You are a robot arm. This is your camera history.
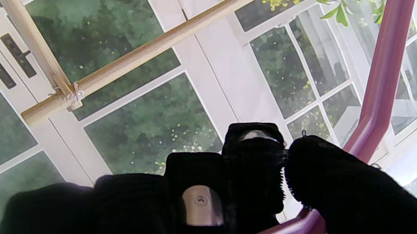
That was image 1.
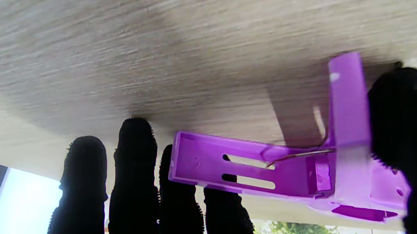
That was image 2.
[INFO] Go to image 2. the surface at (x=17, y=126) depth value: 16.8 cm
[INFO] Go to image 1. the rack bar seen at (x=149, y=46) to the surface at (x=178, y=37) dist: 3.4 cm
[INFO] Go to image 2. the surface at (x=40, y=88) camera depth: 11.4 cm
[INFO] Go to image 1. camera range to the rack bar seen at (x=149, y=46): 26.0 cm
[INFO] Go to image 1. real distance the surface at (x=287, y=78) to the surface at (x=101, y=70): 41.6 cm
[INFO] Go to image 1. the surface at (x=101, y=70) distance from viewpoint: 24.0 cm
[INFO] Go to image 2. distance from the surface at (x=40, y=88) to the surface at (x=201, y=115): 7.6 cm
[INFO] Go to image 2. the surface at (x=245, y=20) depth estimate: 6.9 cm
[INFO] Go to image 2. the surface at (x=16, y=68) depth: 10.1 cm
